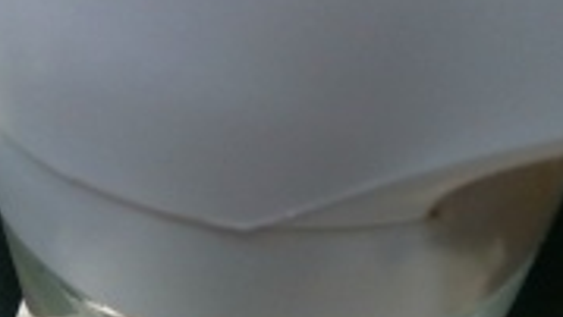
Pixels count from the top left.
which one is more distant pixel (206, 312) or pixel (561, 227)
=> pixel (561, 227)
How far is pixel (183, 155) from me, looking through this camera? (Unit: centimetres)
=> 5.2
I'd like the distance from the camera to pixel (136, 246). (Unit: centimetres)
=> 6.0
From the camera, how far is pixel (404, 180)? (Unit: centimetres)
=> 5.2
Camera-to-pixel (55, 280) range? (Unit: centimetres)
=> 7.0
Checking: how far is pixel (61, 67) from my camera right now? (Unit: centimetres)
=> 5.0
How far apart are pixel (136, 246) and pixel (561, 227) in real space, point to point? (Unit: centimetres)
=> 5.1
